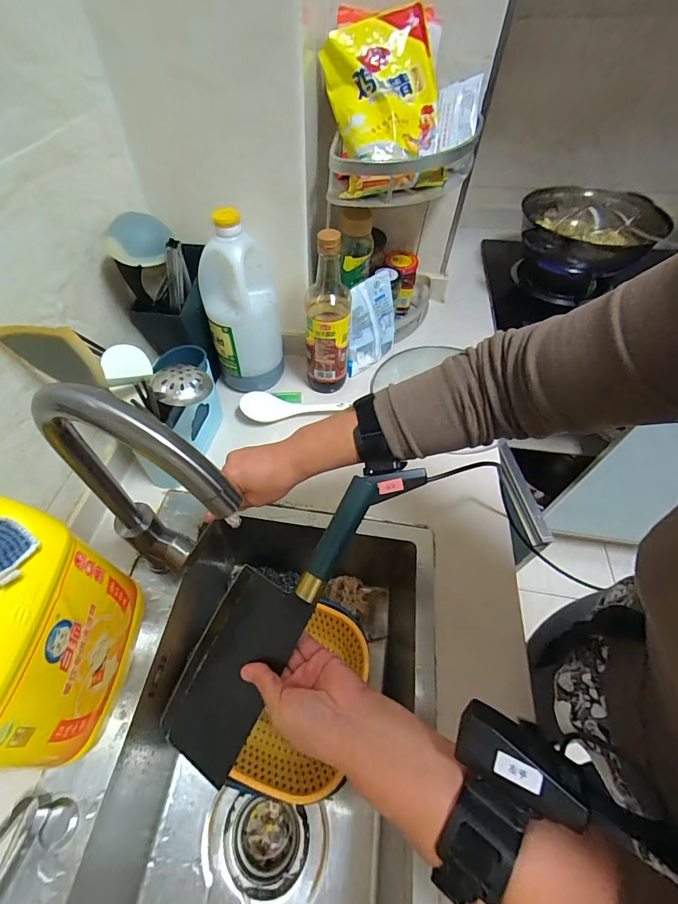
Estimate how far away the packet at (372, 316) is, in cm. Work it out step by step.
Endpoints: (392, 270), (348, 376)
Real size: about 21.0 cm
Apparent size = sqrt((392 - 348)^2 + (376 - 270)^2) = 115 px
Focal length: about 390 px
Depth = focal length * real size / apparent size = 390 * 21.0 / 115 = 71.2 cm
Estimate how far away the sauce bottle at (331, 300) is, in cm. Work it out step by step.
Endpoints: (329, 227), (328, 393)
Real size: about 26.8 cm
Apparent size = sqrt((329 - 328)^2 + (393 - 227)^2) = 166 px
Depth = focal length * real size / apparent size = 390 * 26.8 / 166 = 63.0 cm
